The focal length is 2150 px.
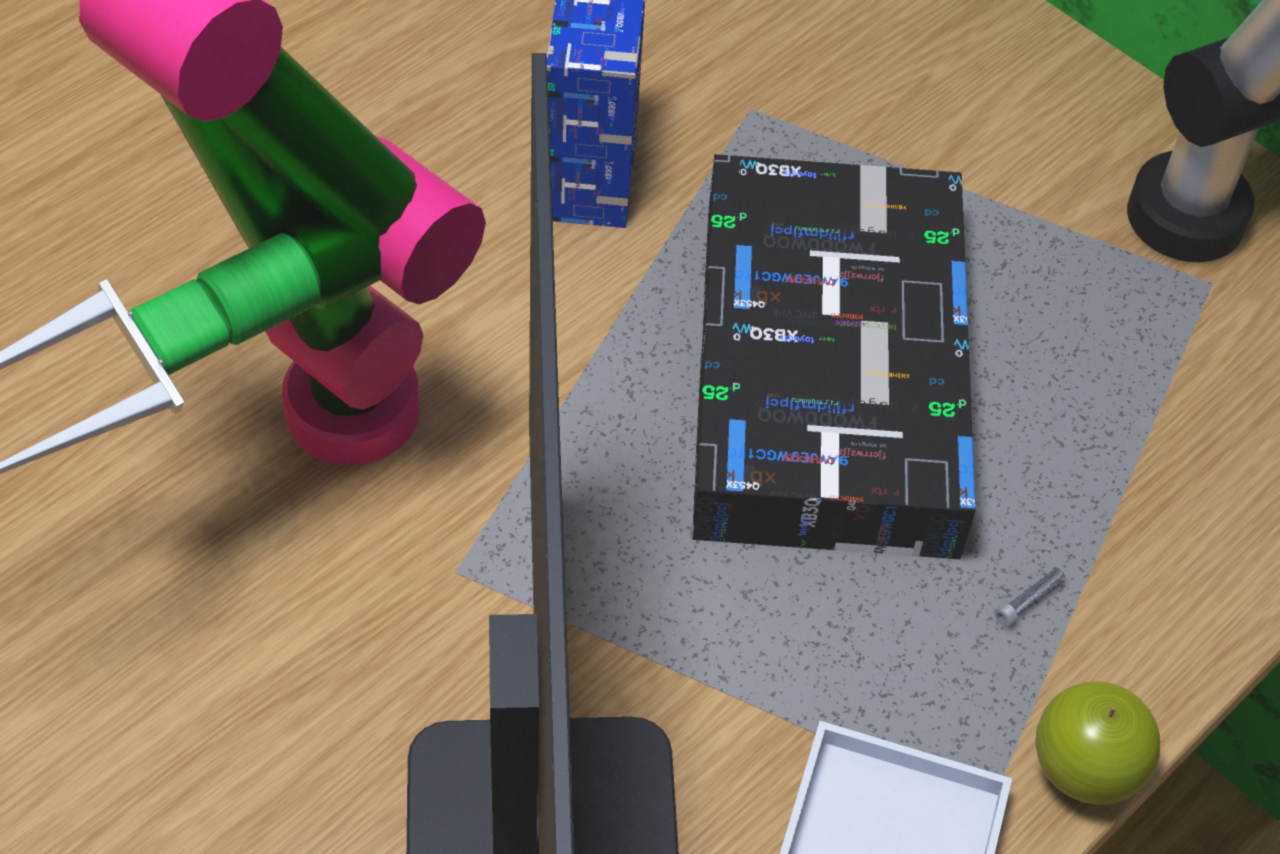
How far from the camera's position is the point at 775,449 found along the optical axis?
146.1 centimetres

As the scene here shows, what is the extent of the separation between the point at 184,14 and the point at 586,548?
0.521 metres

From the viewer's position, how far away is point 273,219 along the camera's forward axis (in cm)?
127.4

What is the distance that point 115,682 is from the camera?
4.609 feet

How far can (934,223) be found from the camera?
1.588 metres

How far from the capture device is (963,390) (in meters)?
1.498

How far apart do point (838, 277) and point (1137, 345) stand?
24.1 cm

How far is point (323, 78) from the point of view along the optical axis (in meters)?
1.732

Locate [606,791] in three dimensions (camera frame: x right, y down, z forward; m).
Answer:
(-0.021, 0.232, 1.364)

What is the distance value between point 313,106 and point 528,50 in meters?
0.582

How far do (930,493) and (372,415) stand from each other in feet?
1.277

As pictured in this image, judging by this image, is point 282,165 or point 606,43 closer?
point 282,165

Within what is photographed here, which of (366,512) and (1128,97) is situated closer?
(366,512)

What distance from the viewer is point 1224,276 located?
165.3cm

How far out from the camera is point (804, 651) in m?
1.442

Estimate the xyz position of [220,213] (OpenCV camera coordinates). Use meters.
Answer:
(-0.321, -0.164, 1.644)

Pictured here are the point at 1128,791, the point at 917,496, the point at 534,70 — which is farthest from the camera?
the point at 917,496
